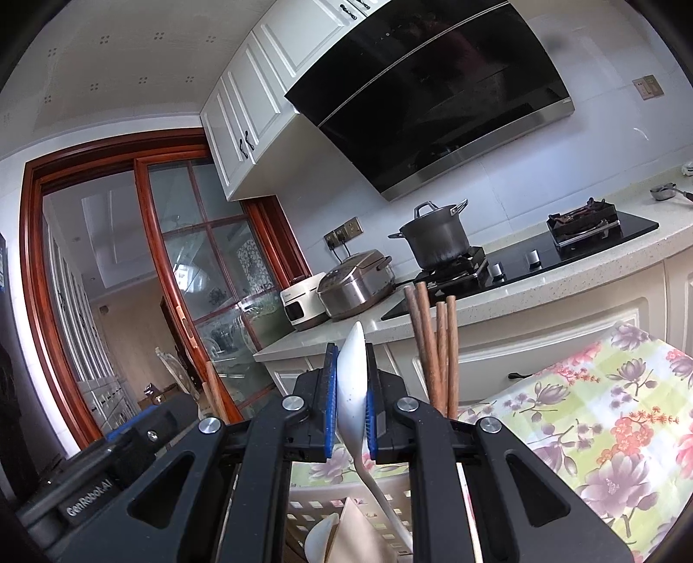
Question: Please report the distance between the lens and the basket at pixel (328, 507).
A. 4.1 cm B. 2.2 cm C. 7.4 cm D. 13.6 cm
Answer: D

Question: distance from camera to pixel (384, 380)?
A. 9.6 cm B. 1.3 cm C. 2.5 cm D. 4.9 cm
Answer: A

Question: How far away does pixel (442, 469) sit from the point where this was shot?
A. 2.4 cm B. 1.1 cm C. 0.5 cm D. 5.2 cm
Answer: D

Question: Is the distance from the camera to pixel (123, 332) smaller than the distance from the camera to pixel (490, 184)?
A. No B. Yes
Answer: A

